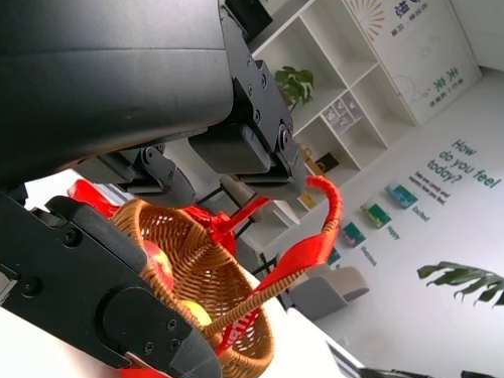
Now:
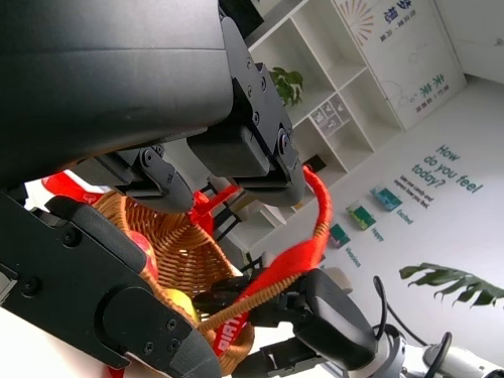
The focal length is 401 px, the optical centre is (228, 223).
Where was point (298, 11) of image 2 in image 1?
[307, 9]
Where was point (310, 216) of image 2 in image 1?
[322, 214]
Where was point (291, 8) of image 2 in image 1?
[300, 6]
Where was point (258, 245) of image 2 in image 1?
[272, 245]
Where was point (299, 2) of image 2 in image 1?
[308, 0]
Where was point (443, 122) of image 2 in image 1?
[458, 116]
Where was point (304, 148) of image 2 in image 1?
[317, 147]
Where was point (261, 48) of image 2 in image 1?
[270, 48]
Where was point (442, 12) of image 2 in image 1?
[454, 4]
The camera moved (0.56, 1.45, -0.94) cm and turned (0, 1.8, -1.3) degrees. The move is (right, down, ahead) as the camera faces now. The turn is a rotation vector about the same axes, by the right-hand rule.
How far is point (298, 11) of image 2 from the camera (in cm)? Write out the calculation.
In image 1: (307, 9)
Lens distortion: small
Without the rotation = (307, 9) rotated by (0, -1.8, 1.3) degrees = (299, 12)
Shift in x = 299 − 298 = 1 px, too small to triangulate
Depth ≈ 348.0 cm
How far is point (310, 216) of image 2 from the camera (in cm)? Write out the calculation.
In image 1: (322, 214)
Lens distortion: small
Without the rotation = (322, 214) rotated by (0, -1.8, 1.3) degrees = (309, 216)
Shift in x = 309 − 310 = -1 px, too small to triangulate
Depth ≈ 417.6 cm
